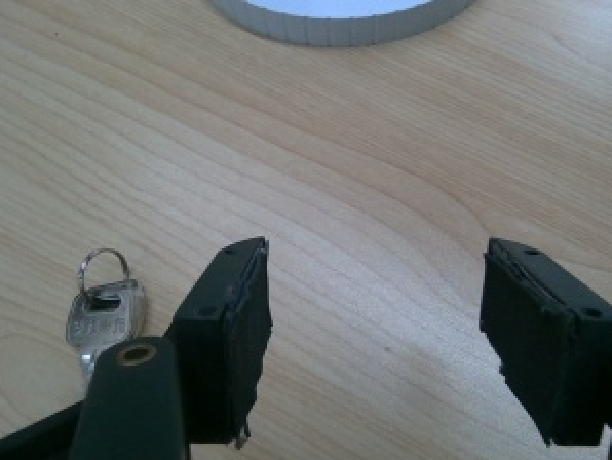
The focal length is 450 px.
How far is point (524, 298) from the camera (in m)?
0.081
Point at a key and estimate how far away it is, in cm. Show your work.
Pixel: (107, 311)
Opposite edges: (70, 311), (142, 326)
Span in pixels = √((142 − 70)² + (326 − 311)²) = 74 px
Real span ≈ 2.6 cm
Distance = focal length × real span / span in pixels = 450 × 2.6 / 74 = 15.8 cm
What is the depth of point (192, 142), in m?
0.191
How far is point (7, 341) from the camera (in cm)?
16.1
